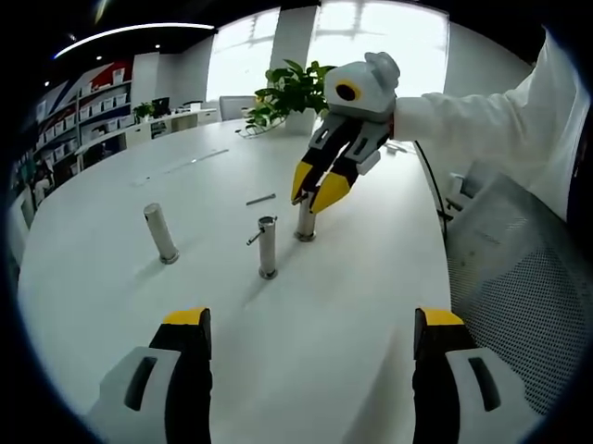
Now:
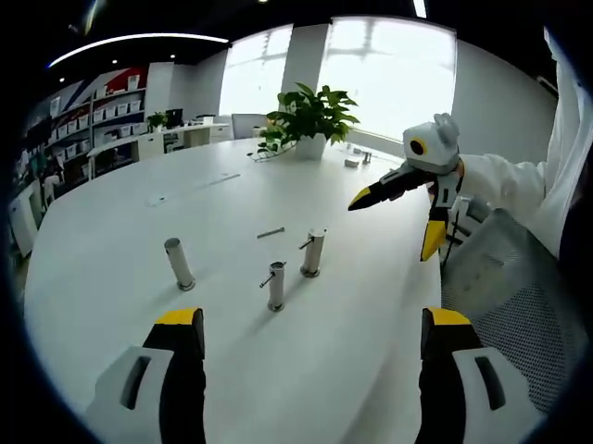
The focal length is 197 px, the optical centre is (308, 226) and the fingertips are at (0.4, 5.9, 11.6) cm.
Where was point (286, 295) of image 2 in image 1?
[279, 261]
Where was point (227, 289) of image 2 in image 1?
[214, 259]
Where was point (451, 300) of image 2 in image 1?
[457, 266]
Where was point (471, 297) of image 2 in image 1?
[477, 262]
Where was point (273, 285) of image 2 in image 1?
[264, 249]
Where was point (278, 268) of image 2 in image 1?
[268, 224]
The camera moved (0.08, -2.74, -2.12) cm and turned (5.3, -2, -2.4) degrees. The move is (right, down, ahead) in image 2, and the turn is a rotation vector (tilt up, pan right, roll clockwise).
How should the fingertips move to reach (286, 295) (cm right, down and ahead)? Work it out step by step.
In image 1: (279, 261)
Lens distortion: too large to triangulate
Depth by eye ≈ 22.3 cm
Right of the camera ≈ -2.6 cm
Down from the camera ≈ 8.2 cm
Offset = (right, down, depth) - fingertips = (-2.6, 8.2, 22.3) - (0.4, 5.9, 11.6) = (-3.0, 2.3, 10.7) cm
Is that point where the fingertips would close? no
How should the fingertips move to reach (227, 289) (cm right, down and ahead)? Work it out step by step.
In image 1: (214, 259)
Lens distortion: too large to triangulate
Depth by eye ≈ 21.2 cm
Right of the camera ≈ -9.7 cm
Down from the camera ≈ 7.6 cm
Offset = (right, down, depth) - fingertips = (-9.7, 7.6, 21.2) - (0.4, 5.9, 11.6) = (-10.1, 1.7, 9.6) cm
Is that point where the fingertips would close? no
